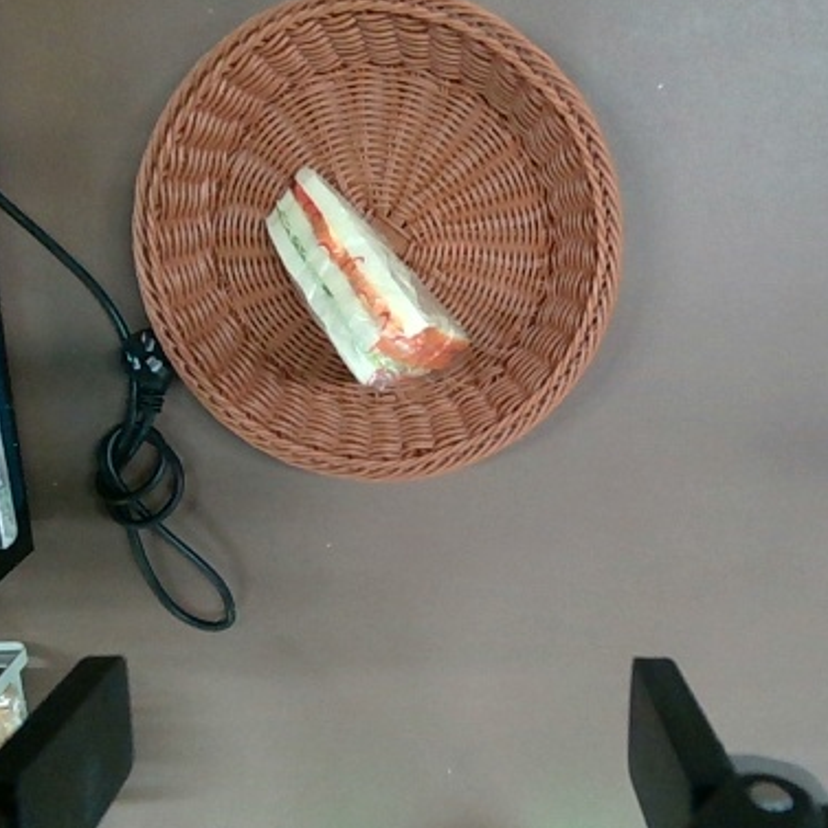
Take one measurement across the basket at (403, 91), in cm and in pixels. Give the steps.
Real size ≈ 28.9 cm
Edges: (135, 232), (620, 232)
Size in pixels = 620 - 135 = 485 px
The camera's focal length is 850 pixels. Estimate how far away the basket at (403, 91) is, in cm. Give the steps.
Depth = focal length × real size / size in pixels = 850 × 28.9 / 485 = 50.6 cm
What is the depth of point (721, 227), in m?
0.562
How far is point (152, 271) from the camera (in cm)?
51.2
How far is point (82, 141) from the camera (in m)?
0.545
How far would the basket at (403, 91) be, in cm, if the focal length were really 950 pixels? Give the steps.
Depth = focal length × real size / size in pixels = 950 × 28.9 / 485 = 56.6 cm
